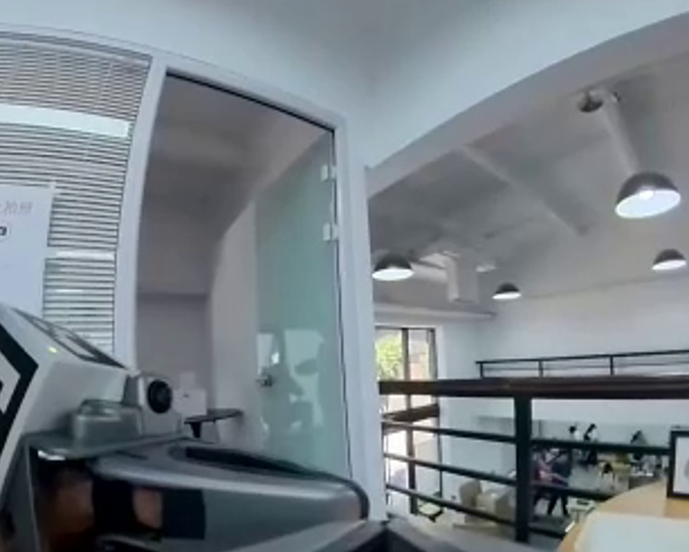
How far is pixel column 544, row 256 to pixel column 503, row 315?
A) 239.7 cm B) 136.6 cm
B)
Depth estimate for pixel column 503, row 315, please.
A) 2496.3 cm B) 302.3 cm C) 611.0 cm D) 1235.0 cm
C)
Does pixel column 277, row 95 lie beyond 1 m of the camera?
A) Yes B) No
A)
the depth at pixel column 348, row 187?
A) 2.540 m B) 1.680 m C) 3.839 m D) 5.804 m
B)
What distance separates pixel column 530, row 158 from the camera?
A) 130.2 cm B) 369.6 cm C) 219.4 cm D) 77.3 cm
B)
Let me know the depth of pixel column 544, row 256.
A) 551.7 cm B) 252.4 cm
A)
